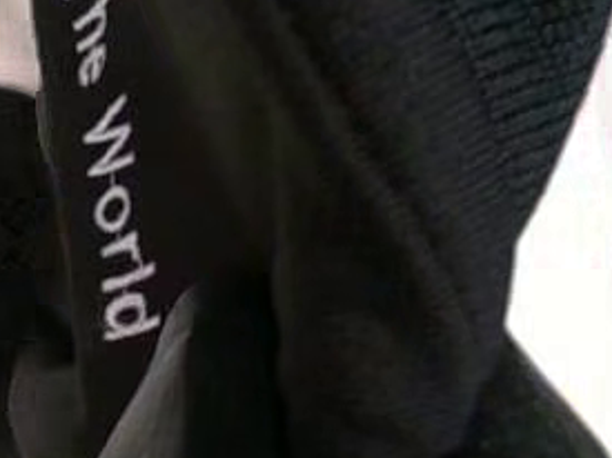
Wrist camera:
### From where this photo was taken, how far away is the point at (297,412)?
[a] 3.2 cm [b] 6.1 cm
[b]

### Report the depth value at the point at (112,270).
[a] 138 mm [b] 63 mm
[a]

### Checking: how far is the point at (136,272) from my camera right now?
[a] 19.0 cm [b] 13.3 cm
[b]

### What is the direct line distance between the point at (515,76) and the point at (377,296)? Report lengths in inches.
0.7 in

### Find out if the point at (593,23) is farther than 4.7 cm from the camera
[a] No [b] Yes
[b]

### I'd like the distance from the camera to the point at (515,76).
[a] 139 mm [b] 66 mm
[b]

